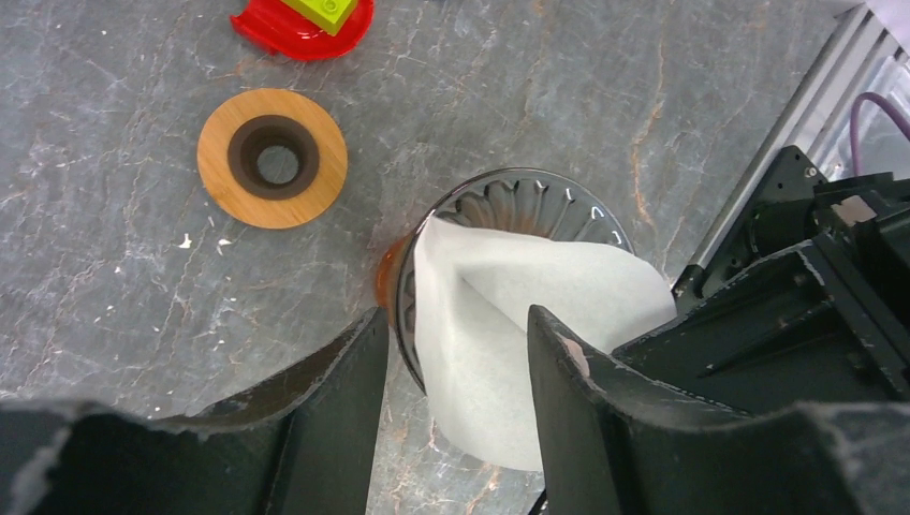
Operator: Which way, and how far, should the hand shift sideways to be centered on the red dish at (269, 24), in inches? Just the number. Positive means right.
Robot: -5.3
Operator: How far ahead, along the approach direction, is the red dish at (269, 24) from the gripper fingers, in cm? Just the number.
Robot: 25.9
